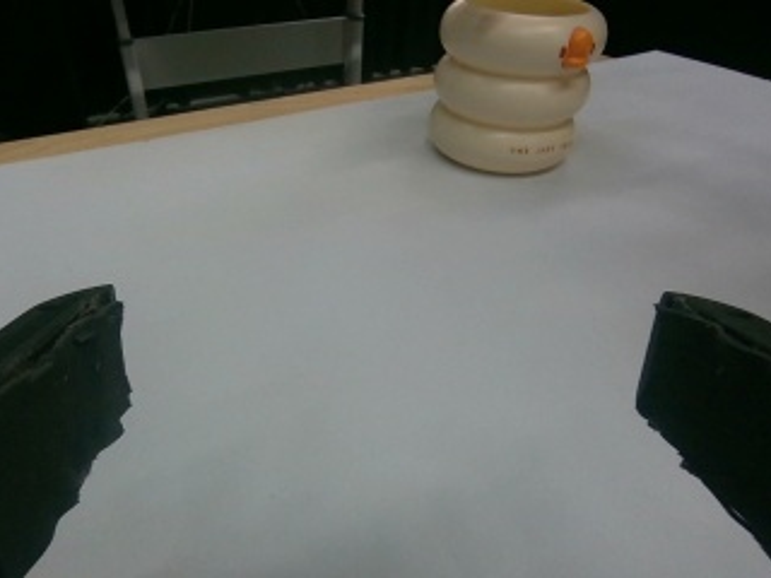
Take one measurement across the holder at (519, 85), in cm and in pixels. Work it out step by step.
Actual size ≈ 9.9 cm
Opposite edges: (434, 76), (590, 92)
Size in the image = √((590 - 434)² + (92 - 76)²) = 157 px
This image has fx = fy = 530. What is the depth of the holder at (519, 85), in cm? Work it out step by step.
Distance from the camera = focal length · actual size / size in the image = 530 · 9.9 / 157 = 33.4 cm
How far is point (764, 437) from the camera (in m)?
0.068
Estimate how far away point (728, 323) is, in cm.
7.4
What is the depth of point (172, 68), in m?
1.603
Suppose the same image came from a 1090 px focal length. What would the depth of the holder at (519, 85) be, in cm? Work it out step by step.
Distance from the camera = focal length · actual size / size in the image = 1090 · 9.9 / 157 = 68.7 cm
